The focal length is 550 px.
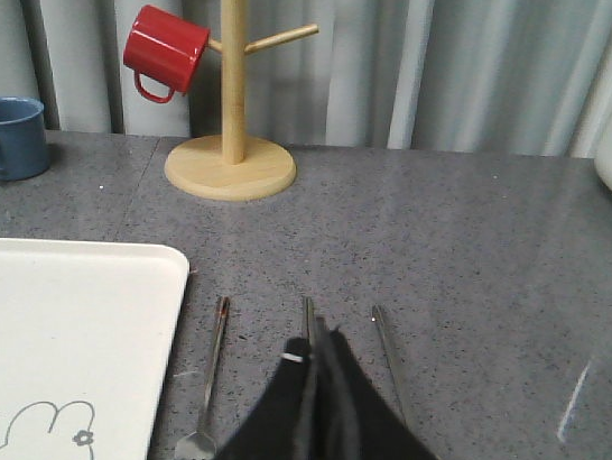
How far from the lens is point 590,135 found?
733 mm

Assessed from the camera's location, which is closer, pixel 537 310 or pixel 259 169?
pixel 537 310

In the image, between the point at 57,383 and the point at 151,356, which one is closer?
the point at 57,383

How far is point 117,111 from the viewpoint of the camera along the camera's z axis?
0.717 m

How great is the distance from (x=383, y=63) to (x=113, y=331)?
459mm

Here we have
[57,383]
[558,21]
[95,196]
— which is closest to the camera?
[57,383]

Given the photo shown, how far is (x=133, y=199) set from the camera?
1.869ft

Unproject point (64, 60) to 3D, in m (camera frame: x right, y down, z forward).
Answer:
(-0.287, -0.202, 0.662)

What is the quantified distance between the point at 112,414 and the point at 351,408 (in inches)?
12.09

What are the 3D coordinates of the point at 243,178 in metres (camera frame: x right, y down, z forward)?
(-0.068, -0.056, 0.601)

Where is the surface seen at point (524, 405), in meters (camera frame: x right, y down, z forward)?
(0.150, 0.120, 0.382)

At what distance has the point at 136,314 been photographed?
0.424 meters

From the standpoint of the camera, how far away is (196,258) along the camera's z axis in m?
0.493

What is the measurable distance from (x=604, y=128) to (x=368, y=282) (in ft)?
1.443

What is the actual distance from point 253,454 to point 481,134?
715 millimetres

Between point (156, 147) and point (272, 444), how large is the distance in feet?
2.095

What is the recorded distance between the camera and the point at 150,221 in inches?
21.18

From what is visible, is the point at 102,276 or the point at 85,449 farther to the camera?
the point at 102,276

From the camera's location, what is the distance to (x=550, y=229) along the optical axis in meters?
0.583

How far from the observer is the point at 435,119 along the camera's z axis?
73.1 centimetres

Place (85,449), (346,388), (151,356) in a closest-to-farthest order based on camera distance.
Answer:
(346,388) → (85,449) → (151,356)

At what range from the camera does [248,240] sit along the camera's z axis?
523 mm

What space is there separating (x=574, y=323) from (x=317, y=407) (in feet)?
1.419
